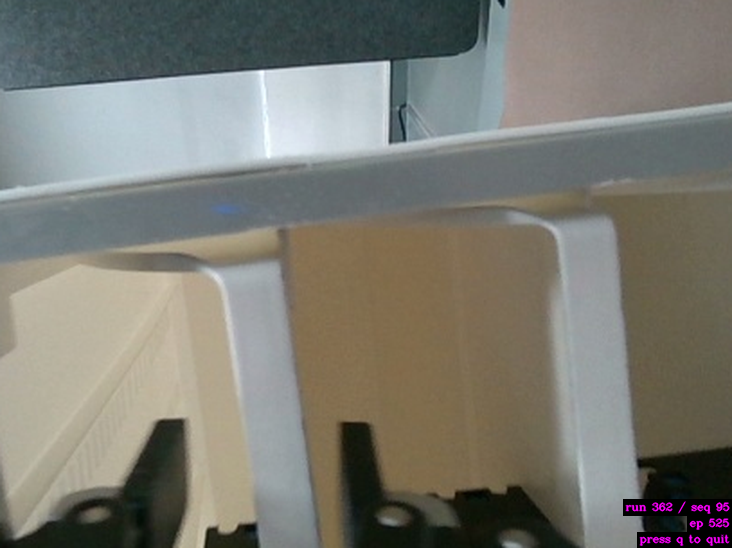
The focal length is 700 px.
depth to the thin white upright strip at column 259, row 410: 13.6 centimetres.
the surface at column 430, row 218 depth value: 14.9 centimetres.
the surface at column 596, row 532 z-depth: 15.5 centimetres.
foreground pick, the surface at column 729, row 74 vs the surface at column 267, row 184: The surface at column 267, row 184.
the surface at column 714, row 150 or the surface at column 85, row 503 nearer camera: The surface at column 85, row 503.
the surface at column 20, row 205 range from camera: 12.1 centimetres.
